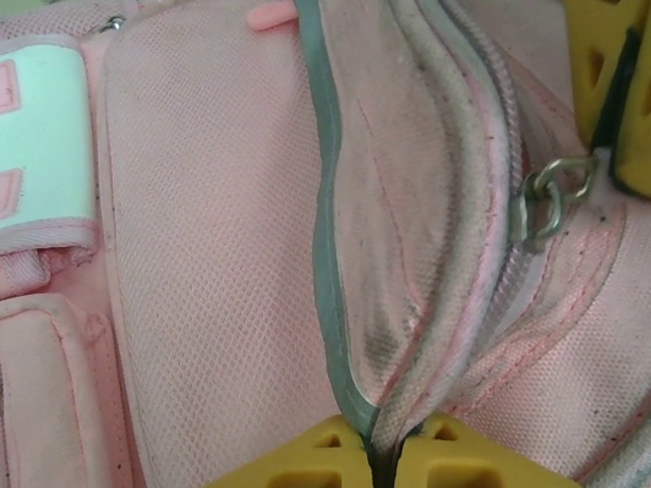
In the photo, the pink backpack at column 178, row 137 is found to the left of the gripper.
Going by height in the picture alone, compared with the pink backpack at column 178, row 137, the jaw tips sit lower.
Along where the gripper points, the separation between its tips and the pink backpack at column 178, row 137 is 84 millimeters.
